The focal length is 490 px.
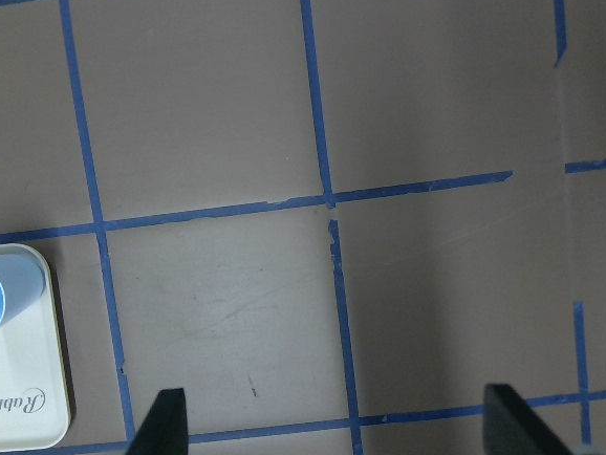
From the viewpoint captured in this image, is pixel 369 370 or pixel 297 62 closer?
pixel 297 62

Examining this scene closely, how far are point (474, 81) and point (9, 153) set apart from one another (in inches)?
18.77

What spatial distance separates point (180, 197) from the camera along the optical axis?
1.632ft

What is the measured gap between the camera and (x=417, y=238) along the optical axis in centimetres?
49.9

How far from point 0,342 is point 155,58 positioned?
13.49 inches

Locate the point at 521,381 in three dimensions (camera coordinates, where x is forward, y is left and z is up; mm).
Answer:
(513, -228, -160)

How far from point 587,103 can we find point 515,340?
0.25m

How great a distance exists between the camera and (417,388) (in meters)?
0.52

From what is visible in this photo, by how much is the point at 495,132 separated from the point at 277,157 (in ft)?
0.72

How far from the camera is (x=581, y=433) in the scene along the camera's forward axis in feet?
1.70

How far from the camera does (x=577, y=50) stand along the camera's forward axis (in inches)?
18.79

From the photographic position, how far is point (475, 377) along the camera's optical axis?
1.684 feet

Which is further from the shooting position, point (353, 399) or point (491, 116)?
point (353, 399)

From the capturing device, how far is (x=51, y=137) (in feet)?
1.62

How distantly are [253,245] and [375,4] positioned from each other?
268 millimetres

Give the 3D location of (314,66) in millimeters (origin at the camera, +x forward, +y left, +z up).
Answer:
(482, -11, 160)

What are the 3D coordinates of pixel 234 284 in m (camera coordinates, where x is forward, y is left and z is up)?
(0.506, 0.072, -0.060)

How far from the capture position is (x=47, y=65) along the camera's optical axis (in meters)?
0.48

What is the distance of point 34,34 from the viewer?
18.98 inches

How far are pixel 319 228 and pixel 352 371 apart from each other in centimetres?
15.6
